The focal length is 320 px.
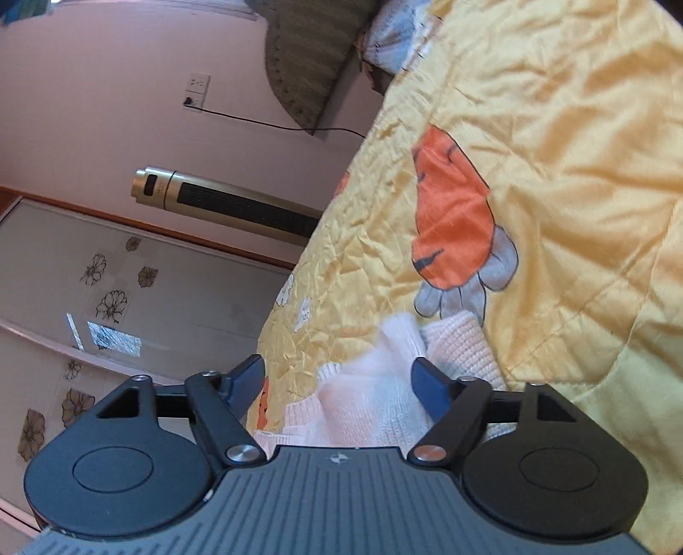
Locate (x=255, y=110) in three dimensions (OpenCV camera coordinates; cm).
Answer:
(-31.3, -67.3, 105.7)

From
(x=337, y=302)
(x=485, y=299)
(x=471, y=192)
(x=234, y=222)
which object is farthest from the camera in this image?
(x=234, y=222)

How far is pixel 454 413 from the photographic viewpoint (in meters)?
0.073

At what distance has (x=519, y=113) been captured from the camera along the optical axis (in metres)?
0.163

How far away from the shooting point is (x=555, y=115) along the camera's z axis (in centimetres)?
13.0

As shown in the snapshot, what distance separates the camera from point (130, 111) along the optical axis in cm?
98.4

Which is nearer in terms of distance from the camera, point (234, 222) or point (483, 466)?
point (483, 466)

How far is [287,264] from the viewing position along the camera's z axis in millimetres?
1617

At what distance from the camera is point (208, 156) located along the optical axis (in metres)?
1.172

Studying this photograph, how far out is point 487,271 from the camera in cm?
17.1

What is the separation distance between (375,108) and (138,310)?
47.83 inches

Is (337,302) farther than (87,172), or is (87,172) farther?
(87,172)

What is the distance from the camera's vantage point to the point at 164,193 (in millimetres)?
809

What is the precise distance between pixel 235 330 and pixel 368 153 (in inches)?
39.94

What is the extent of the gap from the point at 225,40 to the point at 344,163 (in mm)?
700

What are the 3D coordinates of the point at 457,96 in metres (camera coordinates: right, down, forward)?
(0.111, -0.175, 0.241)

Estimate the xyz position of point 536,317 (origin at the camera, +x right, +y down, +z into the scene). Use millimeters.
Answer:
(96, 15, 131)

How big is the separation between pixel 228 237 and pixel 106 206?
69.9 cm

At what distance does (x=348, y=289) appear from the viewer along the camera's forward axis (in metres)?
0.369

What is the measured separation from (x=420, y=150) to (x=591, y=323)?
0.229 m

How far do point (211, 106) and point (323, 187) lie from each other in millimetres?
584

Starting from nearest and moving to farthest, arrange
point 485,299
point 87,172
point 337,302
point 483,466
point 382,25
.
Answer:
point 483,466 < point 485,299 < point 337,302 < point 382,25 < point 87,172

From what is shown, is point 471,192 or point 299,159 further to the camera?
point 299,159
